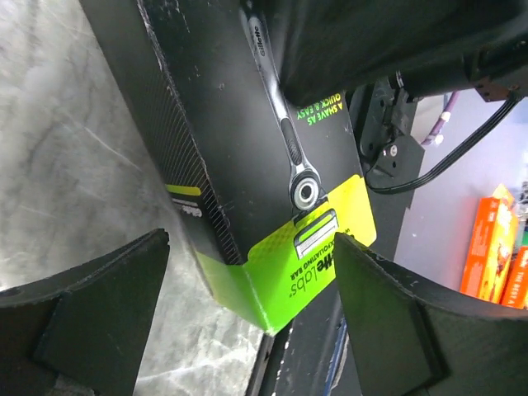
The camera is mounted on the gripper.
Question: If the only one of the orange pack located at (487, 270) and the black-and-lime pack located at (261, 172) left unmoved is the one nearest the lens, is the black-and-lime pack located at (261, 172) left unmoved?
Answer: yes

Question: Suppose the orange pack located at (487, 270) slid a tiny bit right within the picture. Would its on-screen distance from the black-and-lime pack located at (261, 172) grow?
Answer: yes

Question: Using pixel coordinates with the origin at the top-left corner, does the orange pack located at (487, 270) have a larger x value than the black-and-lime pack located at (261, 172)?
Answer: yes

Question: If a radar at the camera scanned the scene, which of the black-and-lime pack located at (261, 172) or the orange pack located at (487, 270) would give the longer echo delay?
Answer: the orange pack

